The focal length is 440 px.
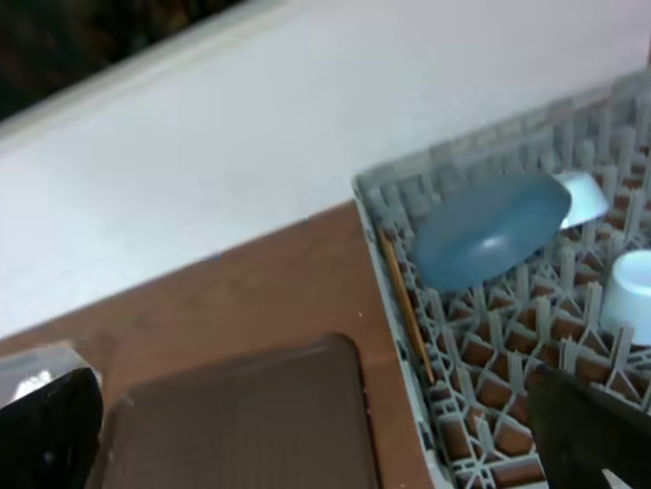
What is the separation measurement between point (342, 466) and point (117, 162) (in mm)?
576

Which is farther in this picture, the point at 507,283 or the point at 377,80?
the point at 377,80

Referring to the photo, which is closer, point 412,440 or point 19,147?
point 412,440

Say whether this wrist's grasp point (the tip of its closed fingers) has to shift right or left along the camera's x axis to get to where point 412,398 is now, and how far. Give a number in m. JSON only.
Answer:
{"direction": "right", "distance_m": 0.092}

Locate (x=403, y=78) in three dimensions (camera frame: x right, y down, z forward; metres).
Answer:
(0.123, -0.263, 0.701)

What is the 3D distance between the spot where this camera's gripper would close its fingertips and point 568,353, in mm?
486

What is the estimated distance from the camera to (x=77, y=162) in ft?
2.311

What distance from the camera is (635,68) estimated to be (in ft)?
2.467

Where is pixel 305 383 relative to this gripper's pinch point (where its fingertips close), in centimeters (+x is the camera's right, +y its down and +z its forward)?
(-2.3, 15.9, 51.9)

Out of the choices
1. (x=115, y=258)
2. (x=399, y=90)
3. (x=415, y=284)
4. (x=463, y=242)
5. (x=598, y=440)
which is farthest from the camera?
(x=115, y=258)

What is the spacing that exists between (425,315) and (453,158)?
265 millimetres

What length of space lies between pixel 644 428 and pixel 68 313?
3.444 ft

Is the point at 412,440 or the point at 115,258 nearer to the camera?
the point at 412,440

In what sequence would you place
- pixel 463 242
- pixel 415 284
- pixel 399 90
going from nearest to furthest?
pixel 463 242, pixel 415 284, pixel 399 90

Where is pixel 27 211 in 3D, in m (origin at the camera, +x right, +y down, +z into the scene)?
(-0.526, -0.059, 0.747)

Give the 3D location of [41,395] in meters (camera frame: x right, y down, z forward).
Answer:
(-0.050, 0.027, 0.075)

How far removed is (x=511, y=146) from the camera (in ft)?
2.288

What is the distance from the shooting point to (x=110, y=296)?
0.906 m

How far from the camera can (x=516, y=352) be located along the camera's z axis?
52.3 cm

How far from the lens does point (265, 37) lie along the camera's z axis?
2.067ft

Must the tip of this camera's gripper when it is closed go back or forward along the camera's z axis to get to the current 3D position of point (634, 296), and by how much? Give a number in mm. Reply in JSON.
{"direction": "forward", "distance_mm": 347}

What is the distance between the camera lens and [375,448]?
527 mm

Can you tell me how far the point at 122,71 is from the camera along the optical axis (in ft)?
2.094

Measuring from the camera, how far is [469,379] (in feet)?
1.672

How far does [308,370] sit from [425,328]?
0.571 ft

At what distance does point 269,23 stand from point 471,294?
1.543ft
